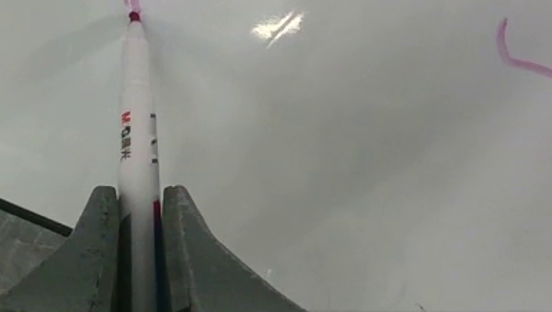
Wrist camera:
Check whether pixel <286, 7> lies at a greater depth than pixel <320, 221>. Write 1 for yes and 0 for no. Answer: 0
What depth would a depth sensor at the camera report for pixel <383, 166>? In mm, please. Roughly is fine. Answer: Estimated at 223 millimeters.
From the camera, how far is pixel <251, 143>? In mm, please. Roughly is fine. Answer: I'd estimate 217 millimeters.
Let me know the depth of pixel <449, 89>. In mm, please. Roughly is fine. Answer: It's roughly 202 millimeters from the lens.
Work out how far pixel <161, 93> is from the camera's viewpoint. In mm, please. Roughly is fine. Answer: 204 millimeters or so.
